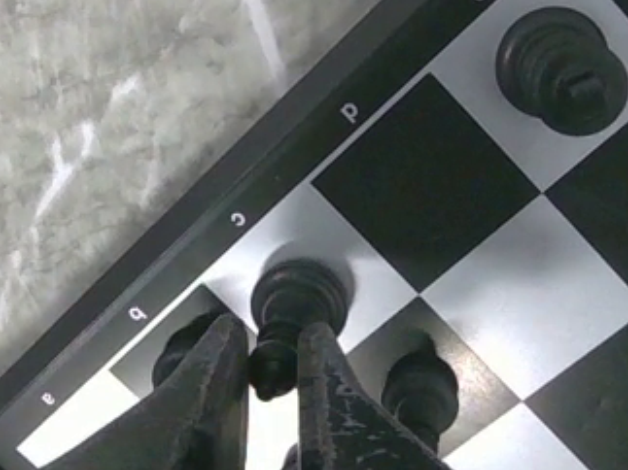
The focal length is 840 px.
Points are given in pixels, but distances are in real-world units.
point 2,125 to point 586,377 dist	13.7 cm
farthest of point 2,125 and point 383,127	point 2,125
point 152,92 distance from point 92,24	1.9 cm
